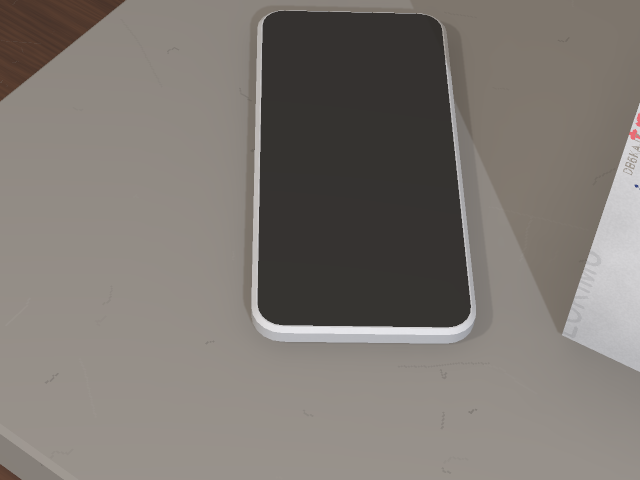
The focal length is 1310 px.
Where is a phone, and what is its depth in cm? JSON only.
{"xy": [358, 182], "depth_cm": 46.4}
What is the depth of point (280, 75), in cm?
49.5
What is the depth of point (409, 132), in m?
0.479
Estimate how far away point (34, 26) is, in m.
1.503
